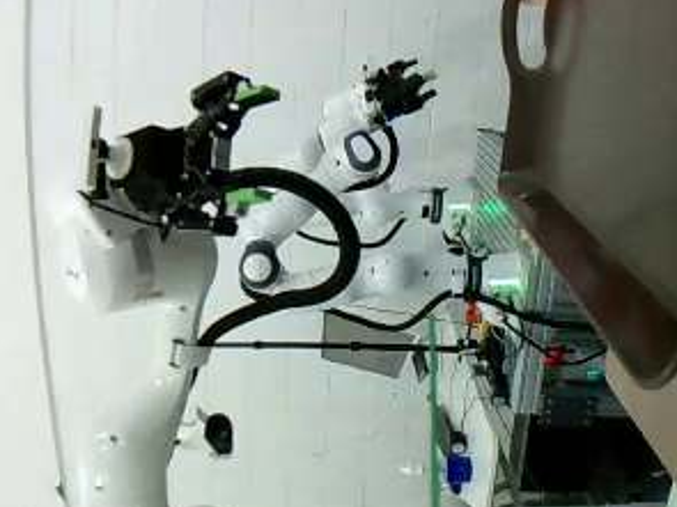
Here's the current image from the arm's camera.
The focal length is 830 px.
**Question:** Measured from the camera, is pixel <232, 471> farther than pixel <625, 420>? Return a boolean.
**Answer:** True

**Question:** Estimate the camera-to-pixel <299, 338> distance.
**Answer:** 10.1 feet

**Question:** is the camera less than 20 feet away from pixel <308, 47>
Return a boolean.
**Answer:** True

